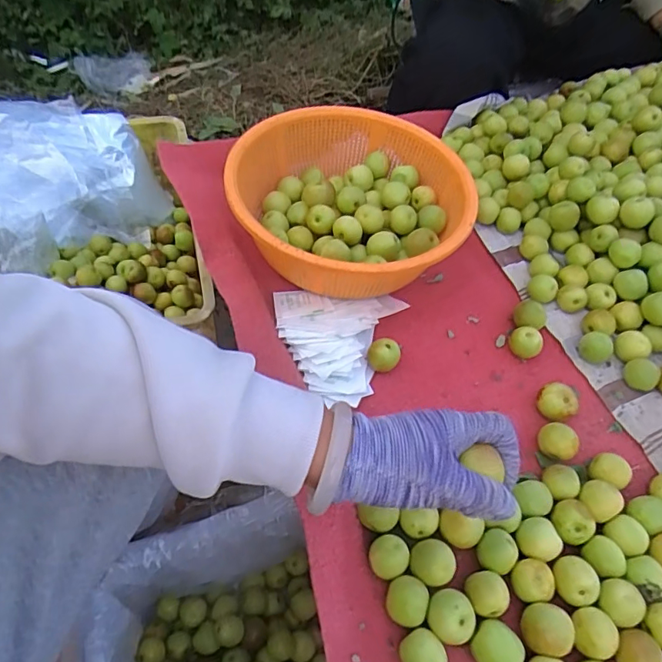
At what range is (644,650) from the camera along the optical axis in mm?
373

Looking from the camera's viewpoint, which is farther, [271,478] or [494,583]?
[494,583]

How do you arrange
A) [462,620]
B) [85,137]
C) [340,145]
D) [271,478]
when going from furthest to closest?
[85,137], [340,145], [462,620], [271,478]

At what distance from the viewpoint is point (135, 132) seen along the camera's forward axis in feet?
3.002

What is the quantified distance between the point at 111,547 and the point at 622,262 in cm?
58.6

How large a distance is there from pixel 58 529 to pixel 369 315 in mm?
332

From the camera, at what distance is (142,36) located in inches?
73.53

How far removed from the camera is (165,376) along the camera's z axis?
0.953ft

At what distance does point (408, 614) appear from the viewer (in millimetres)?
373

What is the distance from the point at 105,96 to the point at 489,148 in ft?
4.442

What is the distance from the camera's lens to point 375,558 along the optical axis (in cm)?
39.0

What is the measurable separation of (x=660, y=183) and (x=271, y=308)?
493mm

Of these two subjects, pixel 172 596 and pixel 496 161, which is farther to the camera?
pixel 496 161

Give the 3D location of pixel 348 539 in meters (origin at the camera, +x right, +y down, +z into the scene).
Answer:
(0.014, 0.166, 0.401)

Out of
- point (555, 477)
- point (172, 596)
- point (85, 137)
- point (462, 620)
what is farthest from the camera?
point (85, 137)

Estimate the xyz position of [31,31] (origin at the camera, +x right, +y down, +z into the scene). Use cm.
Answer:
(-93.8, -93.8, 156.3)

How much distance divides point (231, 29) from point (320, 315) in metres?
1.923

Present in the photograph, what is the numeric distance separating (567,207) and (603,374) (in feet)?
0.685

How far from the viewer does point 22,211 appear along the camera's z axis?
697 millimetres

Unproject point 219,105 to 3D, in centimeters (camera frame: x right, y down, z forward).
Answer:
(-33.0, -66.8, 148.7)

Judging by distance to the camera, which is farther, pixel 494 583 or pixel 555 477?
pixel 555 477

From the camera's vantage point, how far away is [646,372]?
0.515m

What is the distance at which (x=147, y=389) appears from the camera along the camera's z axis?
0.934ft
